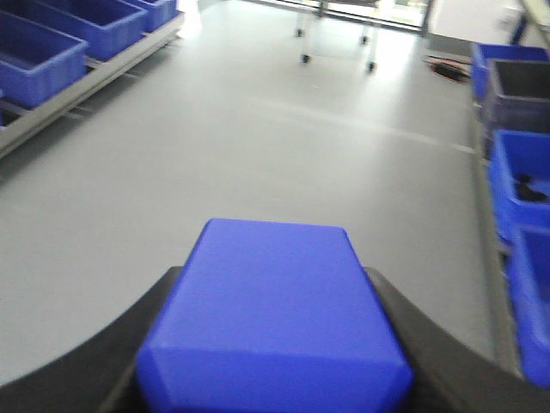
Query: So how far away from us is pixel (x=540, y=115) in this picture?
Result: Its depth is about 1515 millimetres.
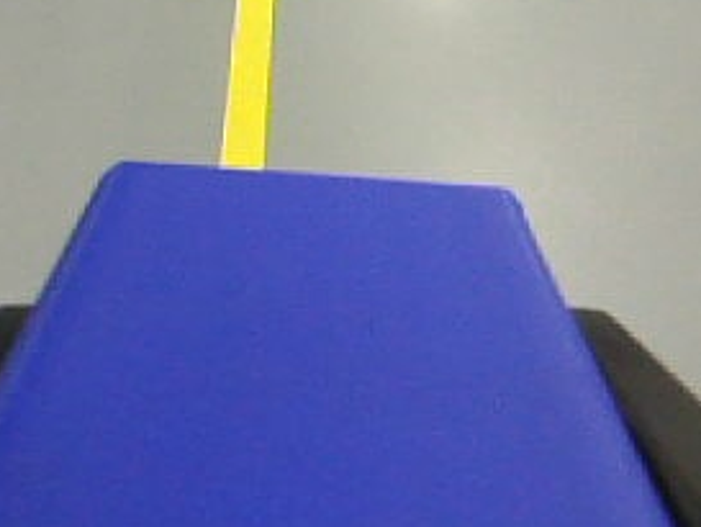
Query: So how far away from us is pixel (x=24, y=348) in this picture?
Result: Its depth is about 97 millimetres.
